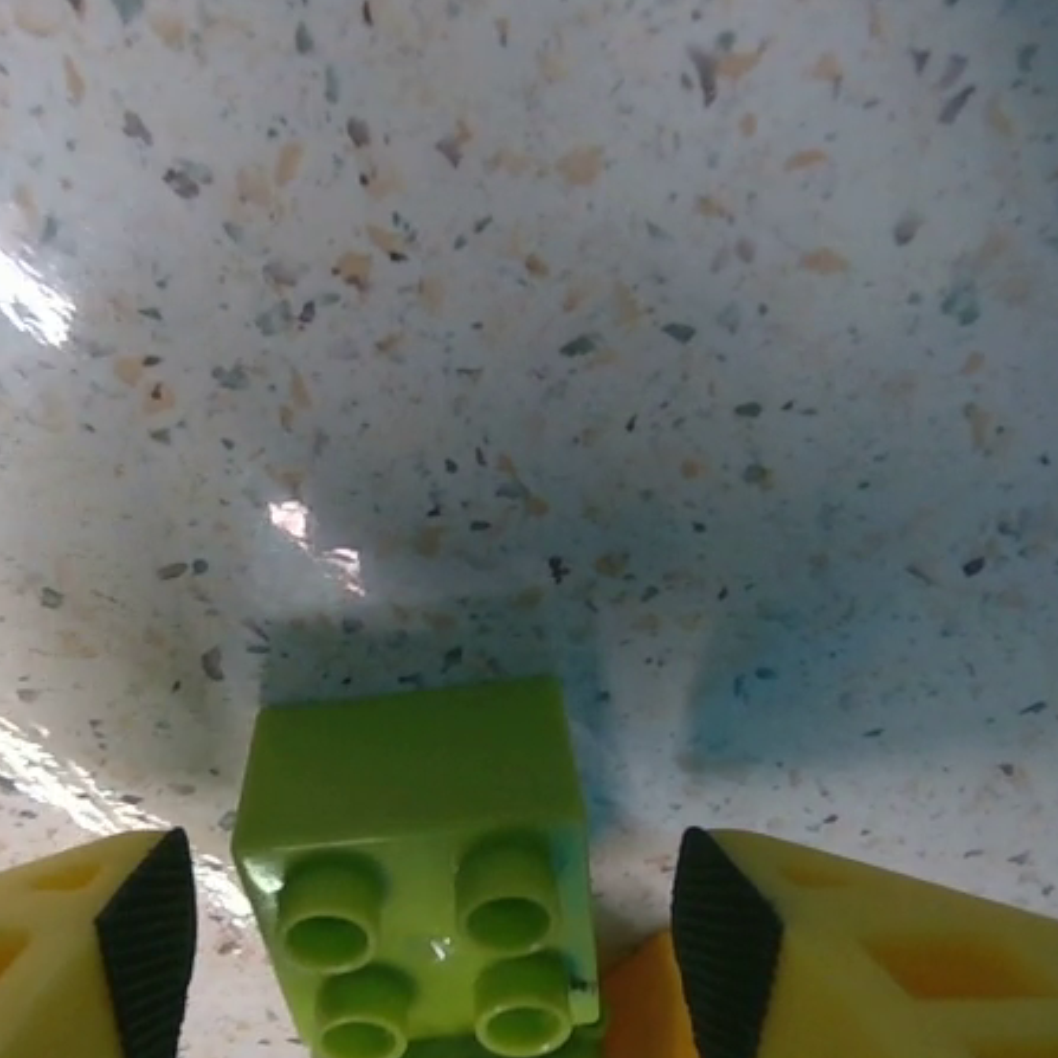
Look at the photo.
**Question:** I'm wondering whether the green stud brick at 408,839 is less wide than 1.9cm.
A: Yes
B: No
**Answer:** B

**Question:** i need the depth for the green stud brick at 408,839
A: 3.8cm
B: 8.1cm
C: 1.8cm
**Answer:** B

